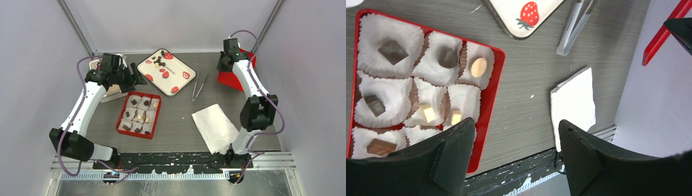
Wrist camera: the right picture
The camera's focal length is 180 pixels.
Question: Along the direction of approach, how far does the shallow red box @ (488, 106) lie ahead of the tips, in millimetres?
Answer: 126 millimetres ahead.

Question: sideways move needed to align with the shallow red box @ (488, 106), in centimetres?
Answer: 5.6 centimetres left to line up with the shallow red box @ (488, 106).

